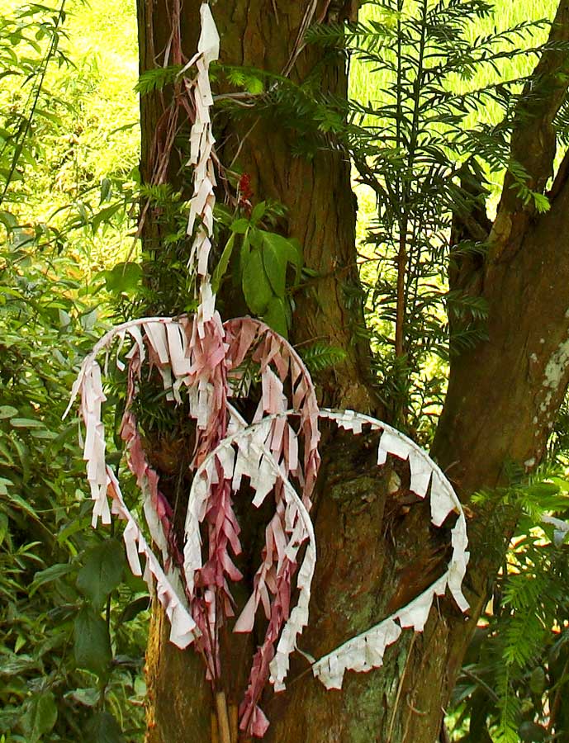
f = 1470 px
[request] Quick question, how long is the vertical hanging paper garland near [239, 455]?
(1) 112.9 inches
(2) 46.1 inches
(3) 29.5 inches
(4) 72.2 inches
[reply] (2) 46.1 inches
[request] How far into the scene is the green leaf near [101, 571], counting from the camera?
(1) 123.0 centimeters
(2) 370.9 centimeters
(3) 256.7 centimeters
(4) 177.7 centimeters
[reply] (3) 256.7 centimeters
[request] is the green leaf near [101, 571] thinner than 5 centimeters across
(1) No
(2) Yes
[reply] (1) No
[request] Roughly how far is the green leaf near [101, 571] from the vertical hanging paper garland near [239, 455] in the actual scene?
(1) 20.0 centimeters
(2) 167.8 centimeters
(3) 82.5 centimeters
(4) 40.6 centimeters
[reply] (4) 40.6 centimeters
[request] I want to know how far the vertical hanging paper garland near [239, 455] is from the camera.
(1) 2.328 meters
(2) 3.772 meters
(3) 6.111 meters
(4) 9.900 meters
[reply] (1) 2.328 meters
